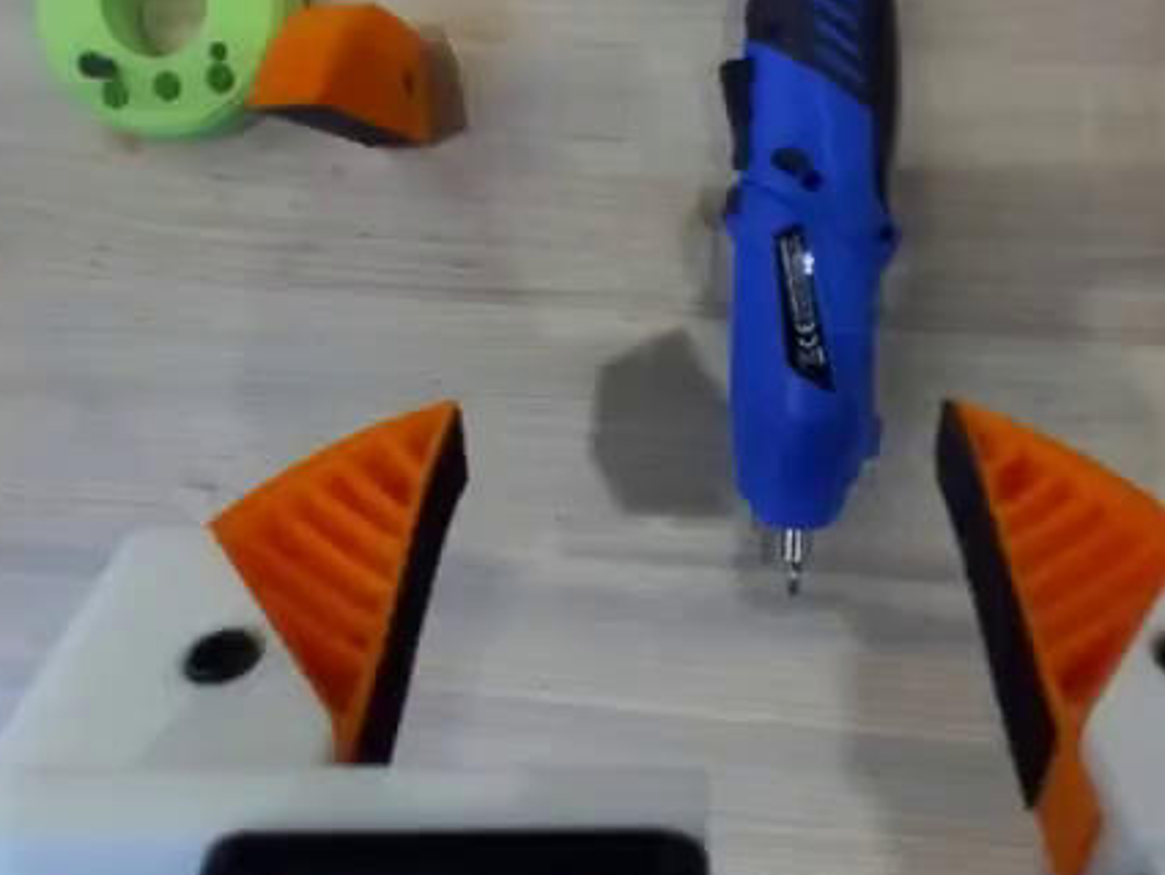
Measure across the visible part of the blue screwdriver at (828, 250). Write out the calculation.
Actual size ≈ 5.0 cm
Edges: (733, 250), (892, 250)
Size in pixels = 892 − 733 = 159 px
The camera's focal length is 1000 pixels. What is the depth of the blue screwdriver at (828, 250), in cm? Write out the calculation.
Distance from the camera = focal length × actual size / size in pixels = 1000 × 5.0 / 159 = 31.4 cm
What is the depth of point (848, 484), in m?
0.322
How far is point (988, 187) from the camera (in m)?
0.340
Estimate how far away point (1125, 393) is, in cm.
34.5
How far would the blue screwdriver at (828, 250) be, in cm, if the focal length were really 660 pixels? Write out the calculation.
Distance from the camera = focal length × actual size / size in pixels = 660 × 5.0 / 159 = 20.8 cm
